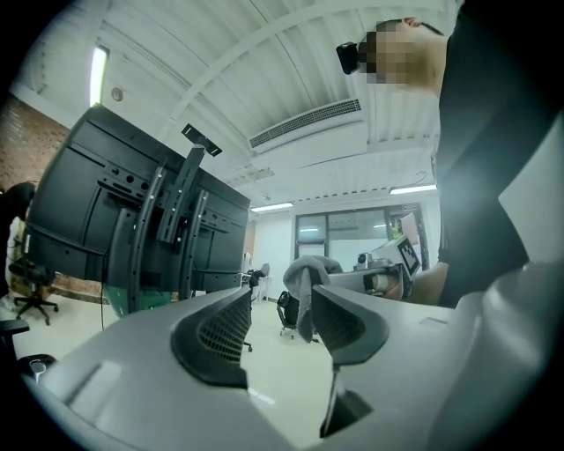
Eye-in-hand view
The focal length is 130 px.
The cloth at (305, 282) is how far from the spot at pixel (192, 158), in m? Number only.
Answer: 0.7
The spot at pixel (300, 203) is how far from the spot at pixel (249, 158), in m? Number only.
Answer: 2.3
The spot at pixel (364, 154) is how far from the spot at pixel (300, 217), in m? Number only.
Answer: 2.8
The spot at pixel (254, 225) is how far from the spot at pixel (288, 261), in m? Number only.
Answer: 1.8
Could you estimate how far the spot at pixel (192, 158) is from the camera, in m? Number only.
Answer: 0.6
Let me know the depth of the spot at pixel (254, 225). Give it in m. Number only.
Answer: 4.7
